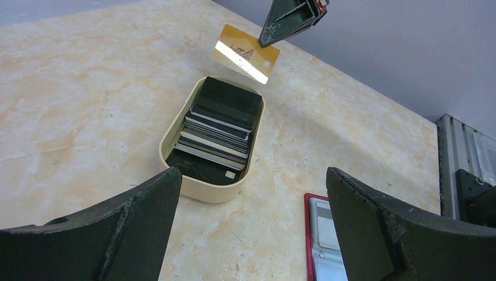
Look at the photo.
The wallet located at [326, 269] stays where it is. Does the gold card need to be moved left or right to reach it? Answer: right
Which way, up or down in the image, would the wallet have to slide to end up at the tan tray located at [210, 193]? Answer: up
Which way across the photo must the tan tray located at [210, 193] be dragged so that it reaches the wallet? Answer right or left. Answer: right
